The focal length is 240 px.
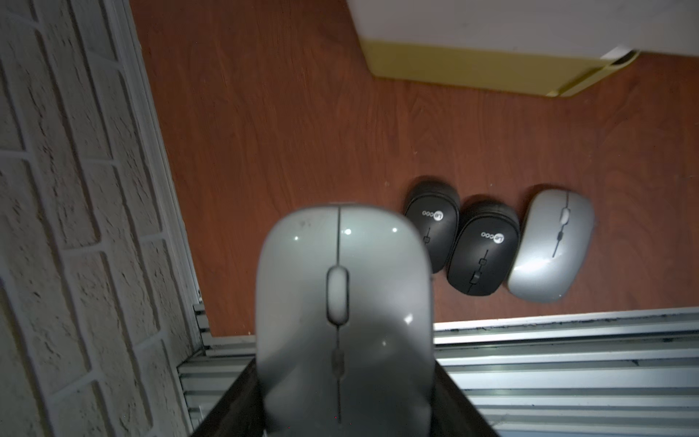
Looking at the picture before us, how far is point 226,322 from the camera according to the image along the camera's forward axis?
0.387 metres

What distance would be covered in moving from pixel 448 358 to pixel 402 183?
209 mm

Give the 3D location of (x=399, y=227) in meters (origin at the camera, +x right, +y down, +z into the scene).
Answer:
(0.016, 0.001, 0.071)

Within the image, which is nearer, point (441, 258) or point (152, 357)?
point (441, 258)

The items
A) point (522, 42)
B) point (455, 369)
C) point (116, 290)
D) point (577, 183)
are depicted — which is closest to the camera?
point (522, 42)

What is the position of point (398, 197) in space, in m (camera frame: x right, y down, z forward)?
(0.065, -0.031, 0.294)

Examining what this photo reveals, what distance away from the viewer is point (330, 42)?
29.1cm

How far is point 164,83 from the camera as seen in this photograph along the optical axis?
1.181ft

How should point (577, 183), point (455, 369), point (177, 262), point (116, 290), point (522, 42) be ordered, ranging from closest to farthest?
point (522, 42)
point (577, 183)
point (455, 369)
point (116, 290)
point (177, 262)

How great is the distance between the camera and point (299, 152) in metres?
0.319

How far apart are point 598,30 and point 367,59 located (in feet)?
0.549

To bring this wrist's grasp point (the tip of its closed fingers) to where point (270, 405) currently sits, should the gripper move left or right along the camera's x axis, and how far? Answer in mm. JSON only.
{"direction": "left", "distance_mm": 21}

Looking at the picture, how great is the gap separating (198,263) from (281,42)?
1.049ft

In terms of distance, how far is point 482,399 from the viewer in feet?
0.977

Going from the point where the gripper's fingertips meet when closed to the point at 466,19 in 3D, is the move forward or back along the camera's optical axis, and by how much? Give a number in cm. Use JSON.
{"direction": "forward", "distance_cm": 7.4}

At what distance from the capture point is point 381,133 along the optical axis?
0.290 m

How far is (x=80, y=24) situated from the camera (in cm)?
35.9

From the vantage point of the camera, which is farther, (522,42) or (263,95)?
(263,95)

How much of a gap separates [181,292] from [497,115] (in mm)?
532

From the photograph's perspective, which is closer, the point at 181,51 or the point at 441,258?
the point at 441,258

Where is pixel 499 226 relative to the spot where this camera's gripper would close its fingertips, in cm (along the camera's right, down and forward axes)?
(15.4, -4.9, 14.7)

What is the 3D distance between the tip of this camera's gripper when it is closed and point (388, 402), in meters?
0.030

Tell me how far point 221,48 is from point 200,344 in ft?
1.480

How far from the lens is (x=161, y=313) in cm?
39.8

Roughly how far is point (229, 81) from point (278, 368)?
1.214 feet

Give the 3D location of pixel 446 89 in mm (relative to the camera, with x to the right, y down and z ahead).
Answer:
(111, -138, 266)

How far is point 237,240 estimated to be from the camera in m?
0.363
